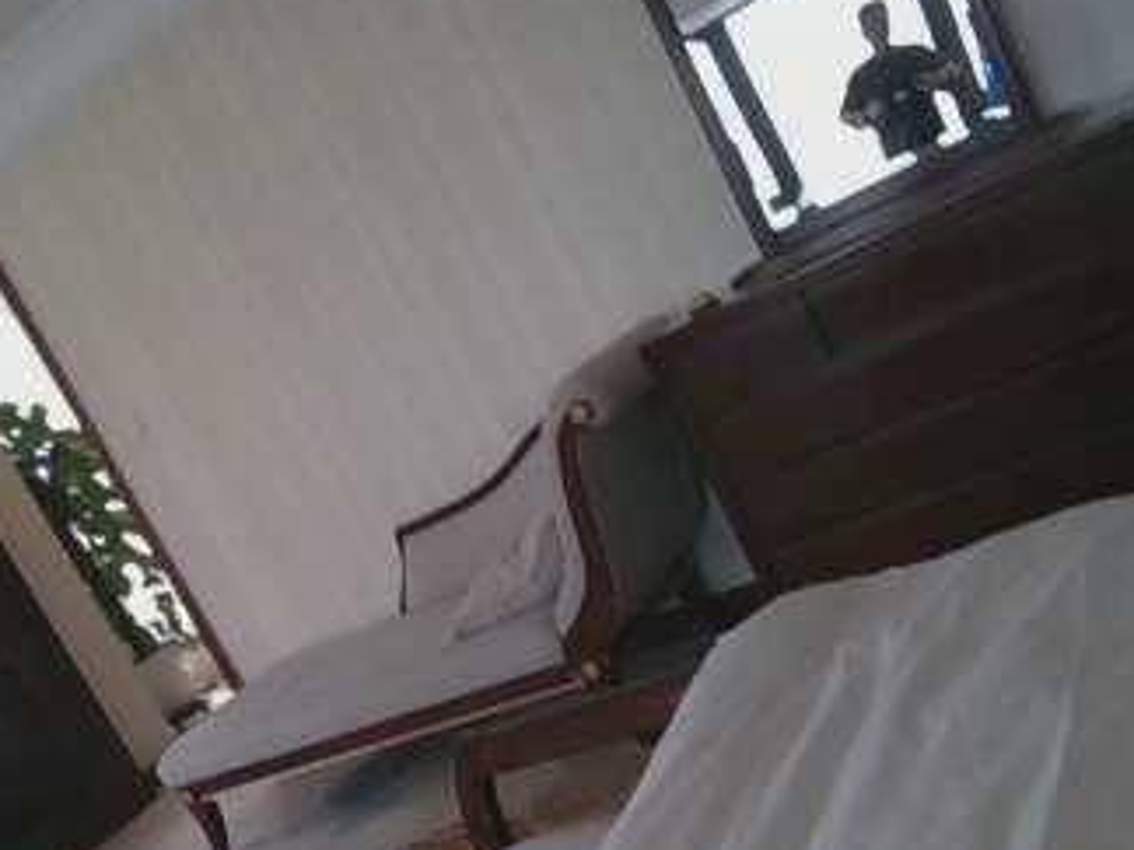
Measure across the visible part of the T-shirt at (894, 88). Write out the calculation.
Physical span ≈ 22.9 cm
Edge pixels: (888, 155), (899, 47)
Apparent span = √((899 - 888)² + (155 - 47)²) = 109 px
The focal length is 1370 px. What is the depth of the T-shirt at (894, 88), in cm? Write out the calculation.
Depth = focal length × physical span / apparent span = 1370 × 22.9 / 109 = 287.8 cm
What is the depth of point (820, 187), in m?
3.197
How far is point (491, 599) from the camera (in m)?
3.350
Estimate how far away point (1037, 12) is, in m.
2.888
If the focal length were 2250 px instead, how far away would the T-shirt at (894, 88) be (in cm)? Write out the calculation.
Depth = focal length × physical span / apparent span = 2250 × 22.9 / 109 = 472.7 cm
